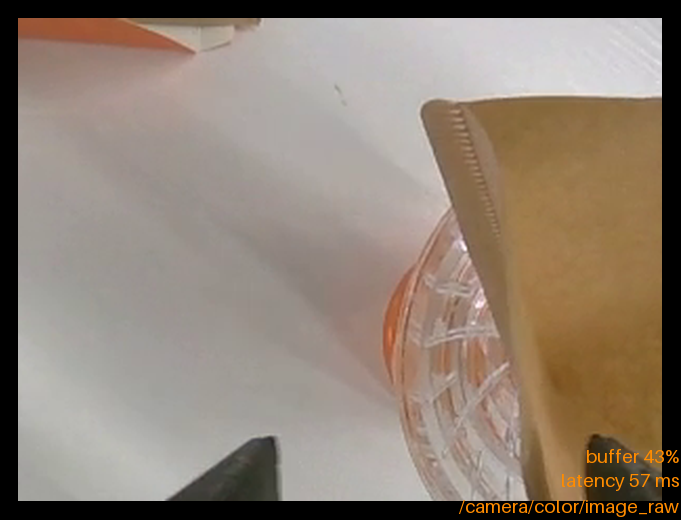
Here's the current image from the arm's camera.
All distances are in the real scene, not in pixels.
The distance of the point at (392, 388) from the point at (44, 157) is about 18.2cm.
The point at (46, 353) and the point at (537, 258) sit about 27.9cm from each other.
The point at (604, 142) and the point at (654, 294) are 3.2cm apart.
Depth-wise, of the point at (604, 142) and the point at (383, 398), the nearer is the point at (604, 142).
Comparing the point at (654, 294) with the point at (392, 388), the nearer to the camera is the point at (654, 294).
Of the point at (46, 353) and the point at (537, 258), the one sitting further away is the point at (46, 353).
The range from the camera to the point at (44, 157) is 37.9cm.
